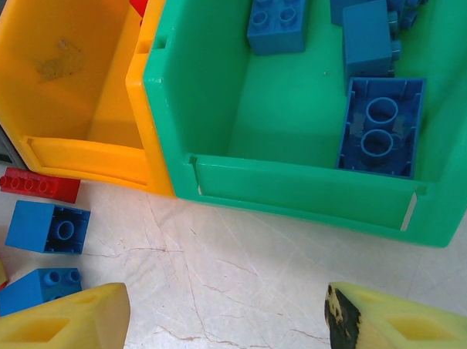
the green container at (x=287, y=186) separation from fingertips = 6 centimetres
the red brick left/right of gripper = Left
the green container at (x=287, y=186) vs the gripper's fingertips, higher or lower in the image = Higher
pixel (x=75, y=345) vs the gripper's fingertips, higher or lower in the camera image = Lower
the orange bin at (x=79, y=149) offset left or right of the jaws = 8 centimetres to the left
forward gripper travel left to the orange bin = 10 centimetres
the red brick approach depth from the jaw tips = 13 centimetres
